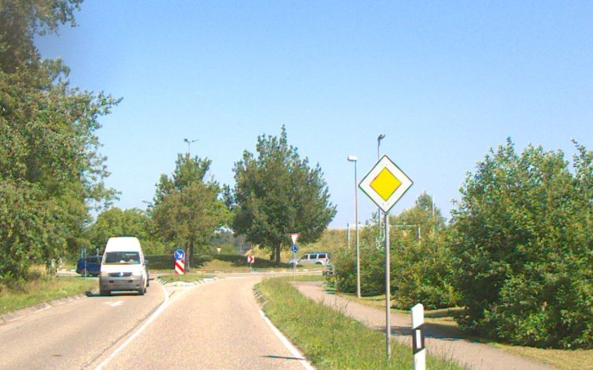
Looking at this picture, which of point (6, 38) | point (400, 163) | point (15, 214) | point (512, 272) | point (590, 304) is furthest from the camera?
point (6, 38)

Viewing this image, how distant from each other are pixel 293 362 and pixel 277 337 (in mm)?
4681

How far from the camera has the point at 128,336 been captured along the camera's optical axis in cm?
2045

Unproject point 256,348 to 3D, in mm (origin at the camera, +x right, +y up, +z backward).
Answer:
(-668, -2619, -18104)

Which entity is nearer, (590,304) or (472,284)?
(590,304)

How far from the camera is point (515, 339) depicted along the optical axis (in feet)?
71.2

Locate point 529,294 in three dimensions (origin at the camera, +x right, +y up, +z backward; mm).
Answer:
(4707, -2128, -22148)

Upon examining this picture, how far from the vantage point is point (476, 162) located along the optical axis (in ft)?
77.3

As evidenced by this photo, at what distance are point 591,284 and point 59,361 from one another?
11256 mm

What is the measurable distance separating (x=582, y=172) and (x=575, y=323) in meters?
3.47

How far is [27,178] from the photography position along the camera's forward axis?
46.1 metres

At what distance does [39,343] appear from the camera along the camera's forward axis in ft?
60.8

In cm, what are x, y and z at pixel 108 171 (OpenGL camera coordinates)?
(-1207, 82, -6896)

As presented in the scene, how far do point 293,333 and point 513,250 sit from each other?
5398mm

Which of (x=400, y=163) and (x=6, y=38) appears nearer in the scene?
(x=400, y=163)

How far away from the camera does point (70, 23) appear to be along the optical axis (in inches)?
1792

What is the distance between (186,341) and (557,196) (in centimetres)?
915

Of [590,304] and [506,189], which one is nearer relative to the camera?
[590,304]

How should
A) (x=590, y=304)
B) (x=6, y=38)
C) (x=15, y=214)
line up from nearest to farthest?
(x=590, y=304) < (x=15, y=214) < (x=6, y=38)

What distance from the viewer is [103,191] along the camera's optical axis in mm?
69022

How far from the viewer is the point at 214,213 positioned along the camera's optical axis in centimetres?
7744

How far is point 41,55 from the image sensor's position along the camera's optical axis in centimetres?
4721

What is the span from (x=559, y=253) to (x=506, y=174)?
2.36m
